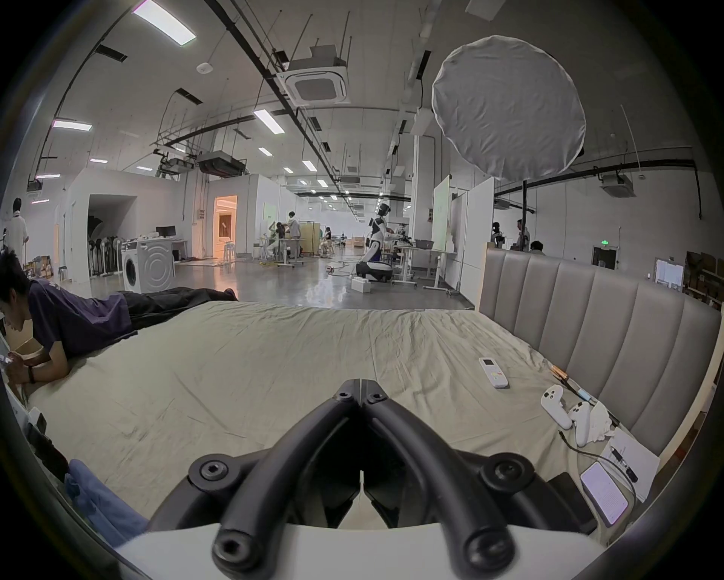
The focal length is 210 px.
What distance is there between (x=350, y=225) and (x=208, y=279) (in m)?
4.893

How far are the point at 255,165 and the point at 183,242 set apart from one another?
3.773 meters

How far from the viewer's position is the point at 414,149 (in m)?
5.471

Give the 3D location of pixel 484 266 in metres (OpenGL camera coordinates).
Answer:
(0.643, 0.127, -1.007)

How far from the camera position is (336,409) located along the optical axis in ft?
0.265

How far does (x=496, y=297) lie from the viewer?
88.6 cm

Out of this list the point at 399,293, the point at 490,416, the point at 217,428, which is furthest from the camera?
the point at 399,293

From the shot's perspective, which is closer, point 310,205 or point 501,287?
point 501,287

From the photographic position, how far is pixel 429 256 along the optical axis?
16.536 feet

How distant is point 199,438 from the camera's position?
24.8cm

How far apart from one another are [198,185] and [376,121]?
21.049 feet

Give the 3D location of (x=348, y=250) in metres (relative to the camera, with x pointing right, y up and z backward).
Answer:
(-0.458, 1.324, -7.059)

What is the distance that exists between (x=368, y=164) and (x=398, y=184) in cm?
146.3

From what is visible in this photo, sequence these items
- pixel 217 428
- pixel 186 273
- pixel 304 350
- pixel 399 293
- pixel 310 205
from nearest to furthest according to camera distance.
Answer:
pixel 217 428 → pixel 304 350 → pixel 399 293 → pixel 186 273 → pixel 310 205

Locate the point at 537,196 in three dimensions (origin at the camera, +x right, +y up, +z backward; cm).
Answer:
(691.2, 368.4, -602.0)

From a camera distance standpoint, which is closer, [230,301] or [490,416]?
[490,416]

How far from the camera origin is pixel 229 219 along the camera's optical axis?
645.2 cm

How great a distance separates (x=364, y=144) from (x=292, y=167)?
2781mm

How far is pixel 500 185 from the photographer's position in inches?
285.05

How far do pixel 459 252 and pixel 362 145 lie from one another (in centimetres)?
575.6

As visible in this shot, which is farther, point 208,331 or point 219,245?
point 219,245

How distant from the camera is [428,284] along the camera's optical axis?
417.3cm

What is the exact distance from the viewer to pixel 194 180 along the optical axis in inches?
207.34
